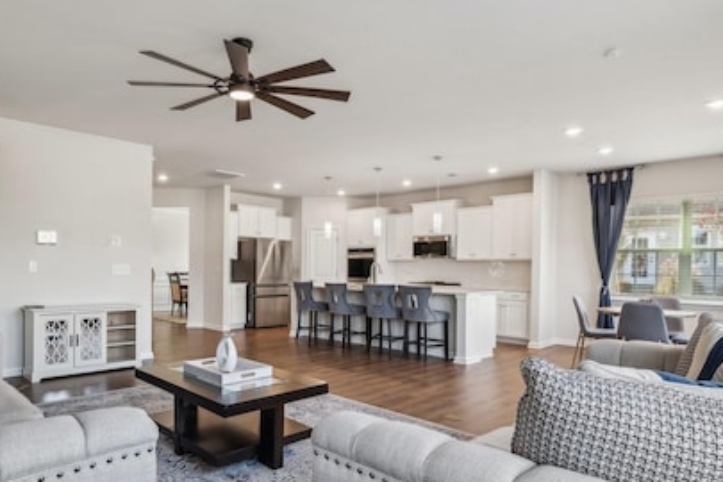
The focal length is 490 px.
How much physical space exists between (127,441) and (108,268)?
14.7 feet

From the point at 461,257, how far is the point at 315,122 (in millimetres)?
4435

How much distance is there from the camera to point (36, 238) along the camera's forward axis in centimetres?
464

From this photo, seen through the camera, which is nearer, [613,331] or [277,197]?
[613,331]

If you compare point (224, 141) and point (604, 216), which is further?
point (604, 216)

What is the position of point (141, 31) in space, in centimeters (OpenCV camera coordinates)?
(-135, -127, 292)

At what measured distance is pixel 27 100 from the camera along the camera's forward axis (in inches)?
157

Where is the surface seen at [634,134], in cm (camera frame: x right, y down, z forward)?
(280, -109, 565)

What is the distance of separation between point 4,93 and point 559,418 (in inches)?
181

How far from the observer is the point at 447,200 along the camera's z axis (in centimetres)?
881

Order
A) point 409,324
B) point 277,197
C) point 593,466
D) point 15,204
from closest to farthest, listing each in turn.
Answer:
point 593,466 < point 15,204 < point 409,324 < point 277,197

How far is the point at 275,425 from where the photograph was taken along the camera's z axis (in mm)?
2713

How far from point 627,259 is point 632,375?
6.71 meters

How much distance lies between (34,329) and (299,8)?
12.5ft

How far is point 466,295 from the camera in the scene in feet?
20.4

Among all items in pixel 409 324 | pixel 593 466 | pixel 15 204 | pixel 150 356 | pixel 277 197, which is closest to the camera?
pixel 593 466

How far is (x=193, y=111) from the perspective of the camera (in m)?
4.40

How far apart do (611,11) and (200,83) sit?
106 inches

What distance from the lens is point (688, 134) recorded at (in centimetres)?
575

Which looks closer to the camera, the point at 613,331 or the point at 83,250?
the point at 83,250

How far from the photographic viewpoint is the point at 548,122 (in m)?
5.11

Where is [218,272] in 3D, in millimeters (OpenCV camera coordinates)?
(-2525, 555, 8298)

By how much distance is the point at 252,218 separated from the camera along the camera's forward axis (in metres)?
8.94
